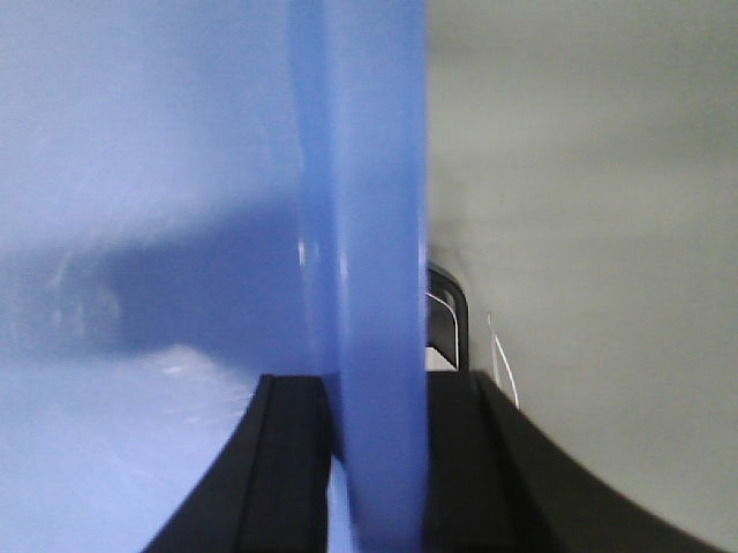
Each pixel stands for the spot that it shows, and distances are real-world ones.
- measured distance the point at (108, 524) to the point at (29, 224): 8.5 centimetres
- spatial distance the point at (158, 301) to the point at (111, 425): 3.7 centimetres
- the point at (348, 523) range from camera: 11.3 centimetres
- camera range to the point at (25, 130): 13.9 centimetres
